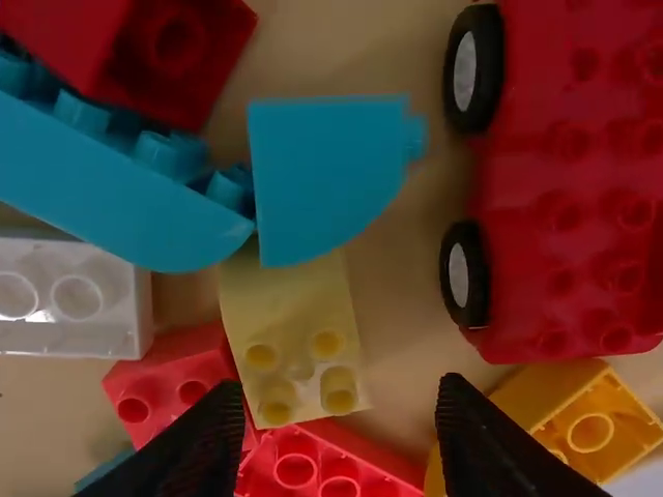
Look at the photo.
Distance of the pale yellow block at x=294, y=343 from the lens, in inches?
It's roughly 4.0 inches from the lens.

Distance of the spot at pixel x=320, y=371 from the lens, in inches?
It's roughly 4.1 inches from the lens.

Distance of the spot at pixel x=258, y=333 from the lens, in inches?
It's roughly 3.9 inches from the lens.

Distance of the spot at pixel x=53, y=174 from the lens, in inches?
It's roughly 3.0 inches from the lens.

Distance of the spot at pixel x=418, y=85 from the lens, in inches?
It's roughly 4.2 inches from the lens.

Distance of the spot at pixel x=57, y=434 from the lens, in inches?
It's roughly 5.1 inches from the lens.

